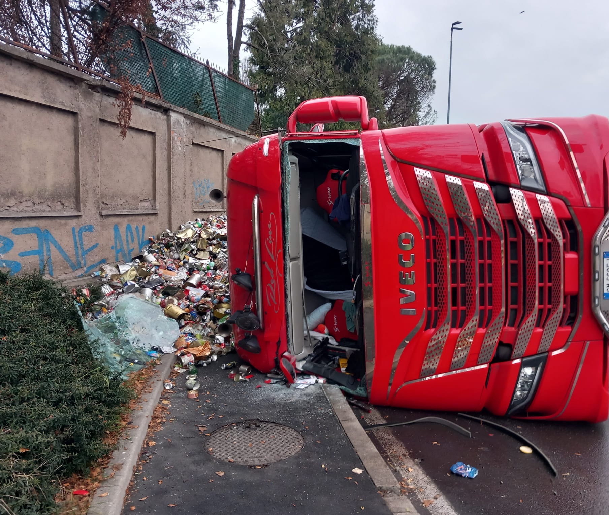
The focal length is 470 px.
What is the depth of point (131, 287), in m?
6.50
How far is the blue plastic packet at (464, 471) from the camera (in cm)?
300.0
